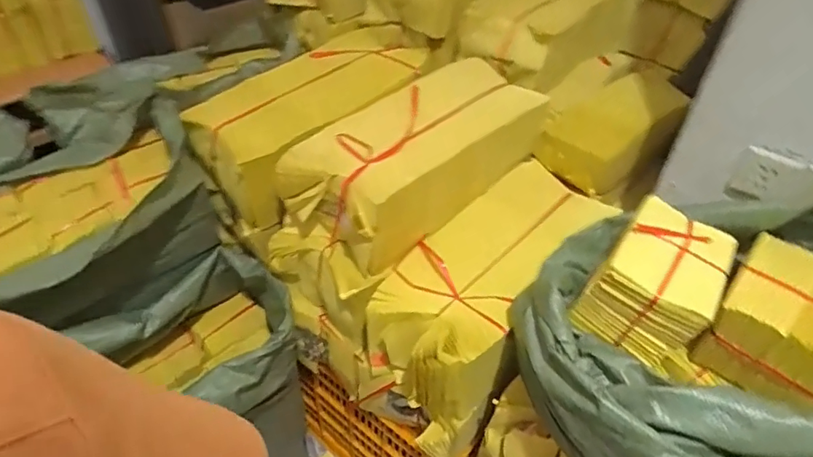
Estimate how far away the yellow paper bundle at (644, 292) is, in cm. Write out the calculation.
Opposite edges: (686, 215), (615, 346)
Physical span ≈ 19.4 cm
Apparent span = sqrt((686 - 615)^2 + (346 - 215)^2) = 149 px
Focal length ≈ 510 px
Distance = focal length * physical span / apparent span = 510 * 19.4 / 149 = 66.4 cm
